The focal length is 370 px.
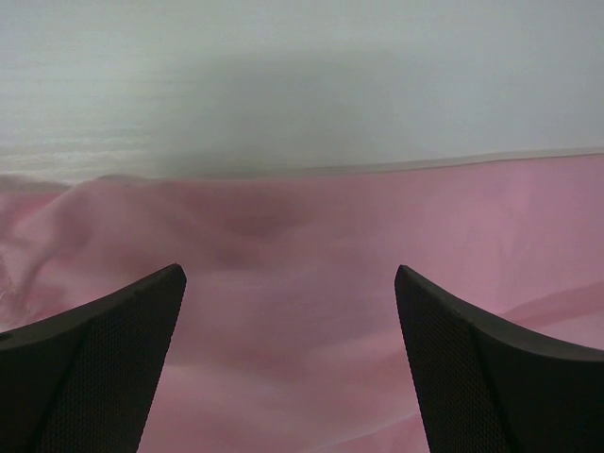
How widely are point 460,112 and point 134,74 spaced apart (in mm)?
166

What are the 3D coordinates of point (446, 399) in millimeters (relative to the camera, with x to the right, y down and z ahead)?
(37, 44, 95)

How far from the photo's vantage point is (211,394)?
186 mm

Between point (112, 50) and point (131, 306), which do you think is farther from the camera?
point (112, 50)

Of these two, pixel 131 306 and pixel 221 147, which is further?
pixel 221 147

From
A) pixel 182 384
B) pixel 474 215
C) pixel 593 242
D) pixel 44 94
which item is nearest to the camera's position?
pixel 44 94

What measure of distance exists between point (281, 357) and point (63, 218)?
12.2cm

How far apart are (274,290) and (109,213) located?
0.277ft

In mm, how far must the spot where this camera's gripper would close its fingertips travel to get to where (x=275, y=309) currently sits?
47

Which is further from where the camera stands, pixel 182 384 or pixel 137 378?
pixel 182 384

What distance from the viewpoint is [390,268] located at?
204mm

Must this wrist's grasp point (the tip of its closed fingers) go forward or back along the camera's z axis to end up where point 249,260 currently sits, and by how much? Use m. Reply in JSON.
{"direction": "forward", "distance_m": 0.033}

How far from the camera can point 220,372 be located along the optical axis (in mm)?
186

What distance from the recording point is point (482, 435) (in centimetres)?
7.7

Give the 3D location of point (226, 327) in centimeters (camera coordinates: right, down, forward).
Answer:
(-3.7, 4.9, 18.4)

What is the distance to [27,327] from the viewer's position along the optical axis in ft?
0.278

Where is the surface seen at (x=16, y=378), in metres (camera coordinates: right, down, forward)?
(-0.049, 0.025, 0.063)

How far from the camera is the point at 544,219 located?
0.749ft

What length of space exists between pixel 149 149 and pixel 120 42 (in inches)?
1.79

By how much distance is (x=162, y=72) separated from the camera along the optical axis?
16.2 cm

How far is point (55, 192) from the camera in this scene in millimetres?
157

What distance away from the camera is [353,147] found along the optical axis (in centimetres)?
18.9

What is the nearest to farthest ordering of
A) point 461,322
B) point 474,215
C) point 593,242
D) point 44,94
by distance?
point 461,322 → point 44,94 → point 474,215 → point 593,242

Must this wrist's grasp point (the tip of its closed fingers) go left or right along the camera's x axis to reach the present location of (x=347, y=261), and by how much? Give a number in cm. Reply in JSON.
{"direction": "right", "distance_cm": 3.0}

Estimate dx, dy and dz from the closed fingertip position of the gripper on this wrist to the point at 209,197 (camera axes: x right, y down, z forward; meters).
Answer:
(-0.037, -0.032, 0.024)

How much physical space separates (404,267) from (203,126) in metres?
0.108

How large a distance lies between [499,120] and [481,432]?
18.6 centimetres
